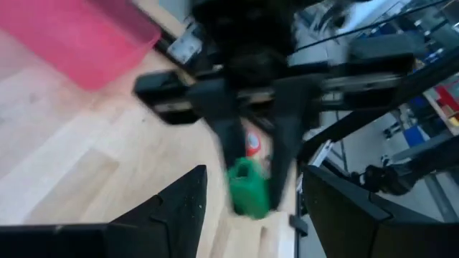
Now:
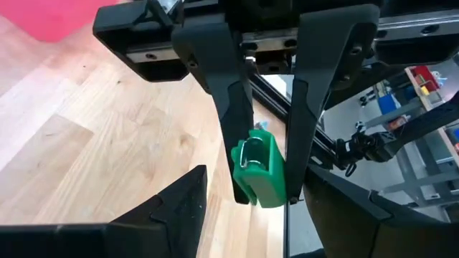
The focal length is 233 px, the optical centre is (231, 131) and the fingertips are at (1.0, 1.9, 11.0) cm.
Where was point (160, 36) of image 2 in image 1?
[178, 93]
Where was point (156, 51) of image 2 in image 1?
[175, 103]
